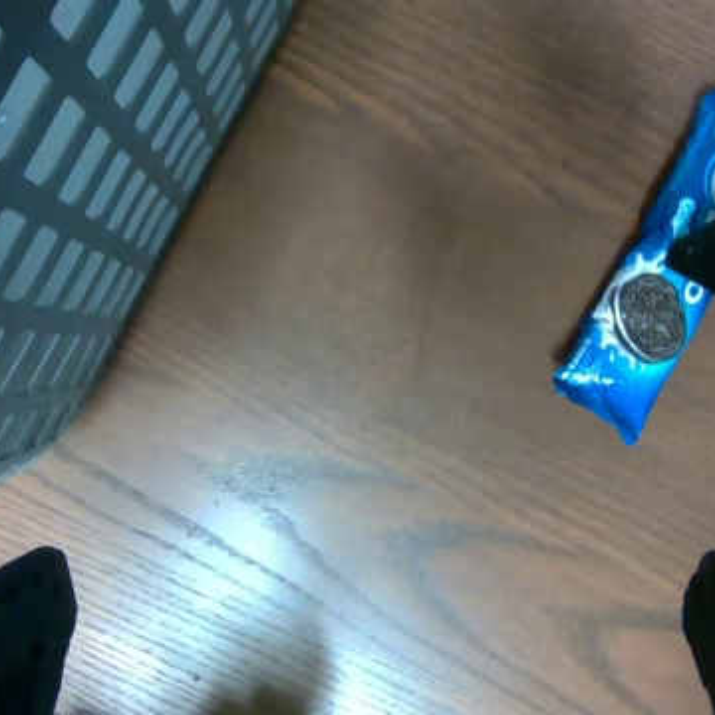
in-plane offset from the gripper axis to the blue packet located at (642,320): 143 mm right / 61 mm down.
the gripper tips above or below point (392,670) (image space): Above.
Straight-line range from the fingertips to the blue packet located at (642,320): 292 mm.
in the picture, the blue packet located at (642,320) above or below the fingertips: Above.
